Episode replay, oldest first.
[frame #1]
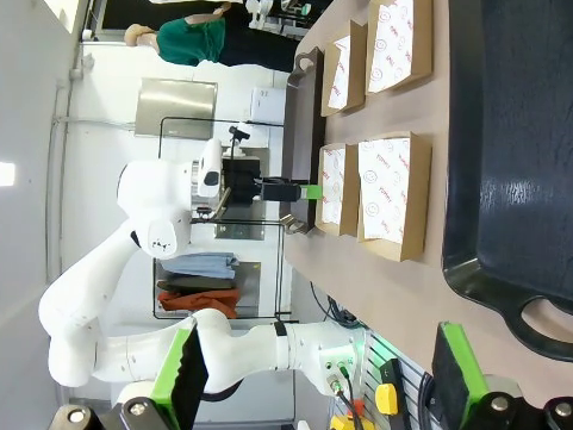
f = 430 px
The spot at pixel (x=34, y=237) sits 3.296m from the camera.
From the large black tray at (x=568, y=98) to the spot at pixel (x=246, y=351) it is 0.841m.
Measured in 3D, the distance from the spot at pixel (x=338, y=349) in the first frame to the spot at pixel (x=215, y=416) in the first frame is 3.892m.
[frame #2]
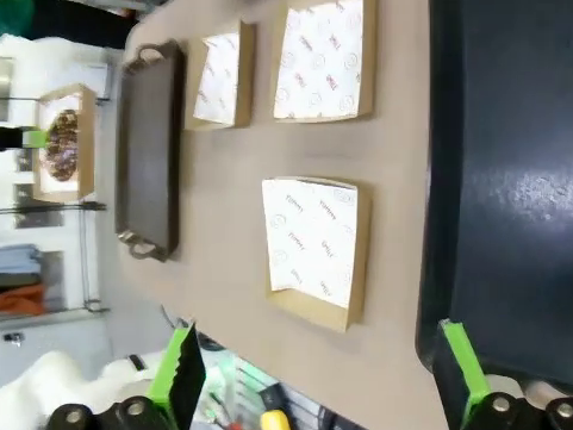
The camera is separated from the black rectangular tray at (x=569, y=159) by 0.257m.
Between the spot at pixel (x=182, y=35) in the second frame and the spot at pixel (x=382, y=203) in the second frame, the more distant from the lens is the spot at pixel (x=182, y=35) in the second frame.
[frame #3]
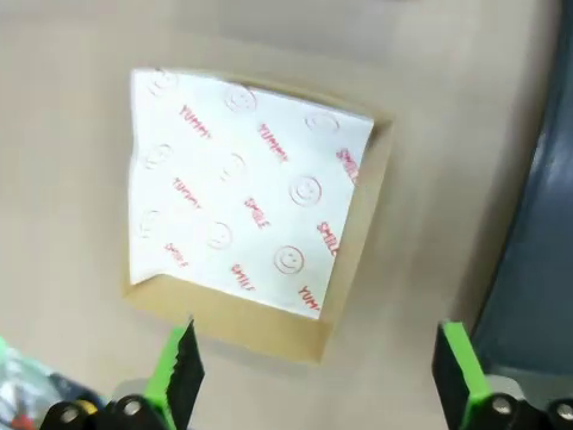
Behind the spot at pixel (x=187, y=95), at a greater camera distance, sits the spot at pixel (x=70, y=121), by 0.043m.
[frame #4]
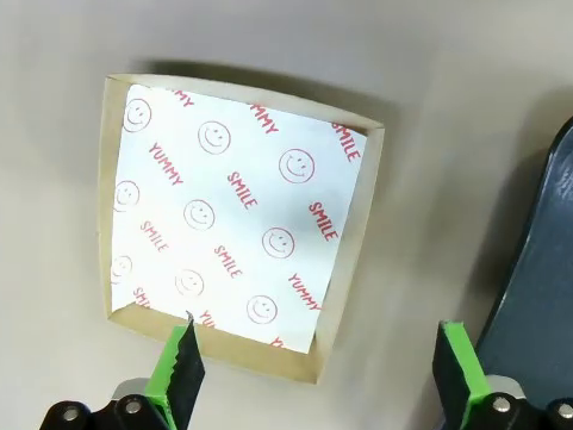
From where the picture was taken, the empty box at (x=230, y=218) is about 0.221m away.
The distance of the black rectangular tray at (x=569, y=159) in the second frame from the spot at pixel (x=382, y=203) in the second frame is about 0.178m.
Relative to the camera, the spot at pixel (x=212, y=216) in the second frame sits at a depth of 0.631m.
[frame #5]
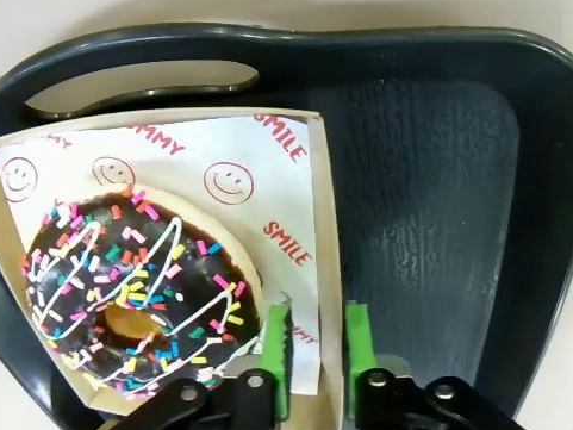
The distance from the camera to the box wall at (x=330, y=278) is 0.146m.
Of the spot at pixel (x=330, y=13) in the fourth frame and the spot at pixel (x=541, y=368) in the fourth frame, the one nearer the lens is the spot at pixel (x=330, y=13) in the fourth frame.
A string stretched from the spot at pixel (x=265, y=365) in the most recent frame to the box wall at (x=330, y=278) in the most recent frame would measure 0.045m.
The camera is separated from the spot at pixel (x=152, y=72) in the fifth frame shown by 0.131m.
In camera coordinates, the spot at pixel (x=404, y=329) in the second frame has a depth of 0.379m.
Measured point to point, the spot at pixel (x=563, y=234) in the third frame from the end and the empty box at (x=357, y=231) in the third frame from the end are 0.120m apart.
